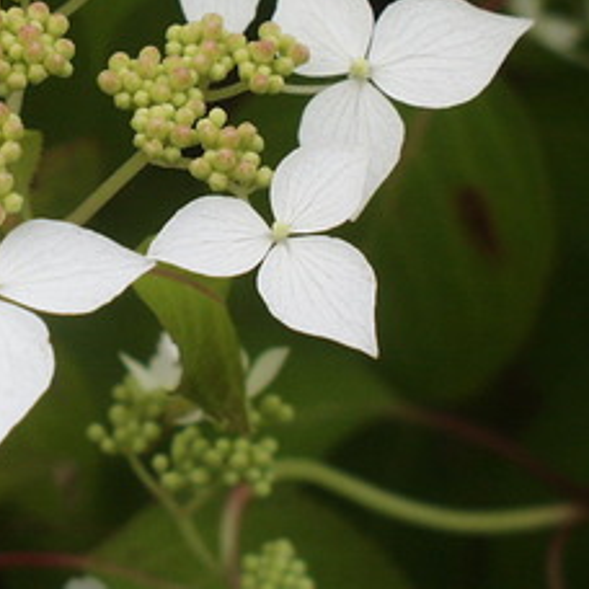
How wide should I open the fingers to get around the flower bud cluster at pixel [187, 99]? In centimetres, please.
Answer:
2.1
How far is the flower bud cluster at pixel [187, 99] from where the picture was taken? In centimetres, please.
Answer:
26.0
